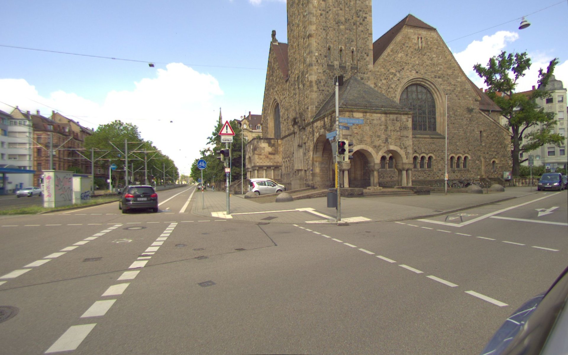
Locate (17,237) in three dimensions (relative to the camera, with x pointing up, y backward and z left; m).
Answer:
(-1.76, -8.52, 7.62)

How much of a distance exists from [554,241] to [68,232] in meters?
13.5

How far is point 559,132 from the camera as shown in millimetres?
60150

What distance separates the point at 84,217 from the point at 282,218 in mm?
8951

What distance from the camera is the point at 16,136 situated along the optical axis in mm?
74014

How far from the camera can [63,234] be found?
910cm

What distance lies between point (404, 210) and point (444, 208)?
7.11 feet

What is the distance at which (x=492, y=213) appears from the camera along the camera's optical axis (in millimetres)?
12502

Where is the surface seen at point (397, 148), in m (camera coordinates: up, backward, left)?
(2.02, -24.31, -9.73)

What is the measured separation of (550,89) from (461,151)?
45.8 m

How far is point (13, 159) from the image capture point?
73758 mm

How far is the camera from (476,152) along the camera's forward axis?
117 feet

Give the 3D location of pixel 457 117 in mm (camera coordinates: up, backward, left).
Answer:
(6487, -35003, -21090)

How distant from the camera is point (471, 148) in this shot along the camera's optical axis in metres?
35.4

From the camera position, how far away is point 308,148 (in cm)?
2902

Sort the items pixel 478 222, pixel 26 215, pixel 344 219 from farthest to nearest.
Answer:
1. pixel 26 215
2. pixel 344 219
3. pixel 478 222

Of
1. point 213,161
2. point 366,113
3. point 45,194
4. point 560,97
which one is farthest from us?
point 560,97

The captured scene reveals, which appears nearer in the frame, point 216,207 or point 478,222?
point 478,222

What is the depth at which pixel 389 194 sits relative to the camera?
22320 millimetres

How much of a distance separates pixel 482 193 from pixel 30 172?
80.1 m

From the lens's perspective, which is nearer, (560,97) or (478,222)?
(478,222)

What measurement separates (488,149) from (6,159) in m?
101

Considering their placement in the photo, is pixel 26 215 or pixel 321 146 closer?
pixel 26 215
